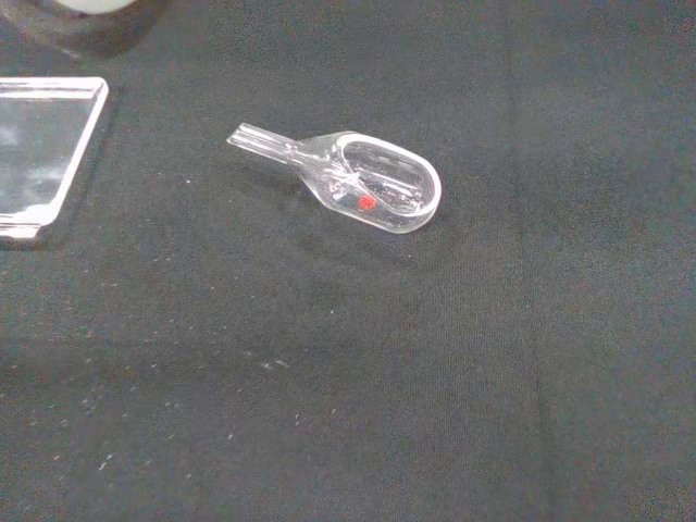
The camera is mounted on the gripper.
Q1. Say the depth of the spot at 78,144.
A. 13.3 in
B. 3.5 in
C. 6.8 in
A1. A.

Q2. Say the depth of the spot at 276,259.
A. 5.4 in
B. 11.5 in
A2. B.

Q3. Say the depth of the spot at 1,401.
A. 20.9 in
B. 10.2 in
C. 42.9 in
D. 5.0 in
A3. B.

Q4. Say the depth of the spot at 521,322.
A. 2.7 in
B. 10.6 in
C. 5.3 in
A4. B.

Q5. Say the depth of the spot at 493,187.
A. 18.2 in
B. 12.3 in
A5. B.

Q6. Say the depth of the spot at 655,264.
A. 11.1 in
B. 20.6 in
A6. A.

